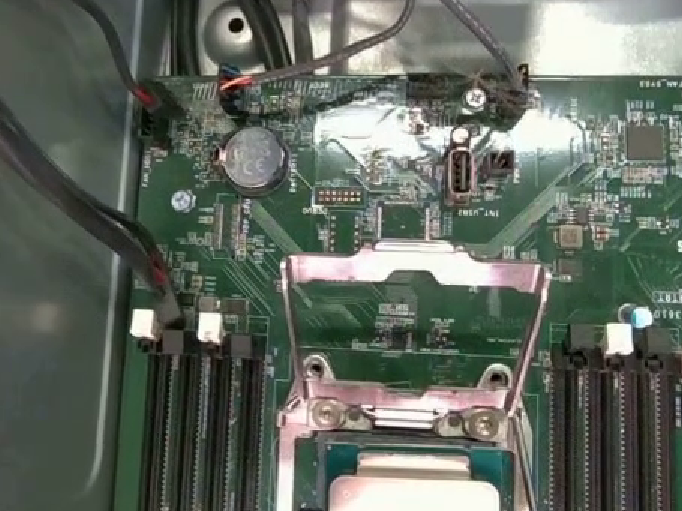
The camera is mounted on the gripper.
range to the cpu cover located at column 414, row 264: 0.133 meters.
the motherboard located at column 339, row 213 camera depth: 0.191 meters.
the spot at pixel column 72, row 346 depth from viewpoint: 0.167 meters.
camera depth of the spot at pixel column 466, row 343: 0.184 meters.
depth at the spot at pixel column 643, row 84: 0.187 meters.
the spot at pixel column 114, row 270 depth estimate: 0.188 meters.
the spot at pixel column 314, row 242 camera range: 0.191 meters.
the spot at pixel column 403, row 273 camera depth: 0.180 meters.
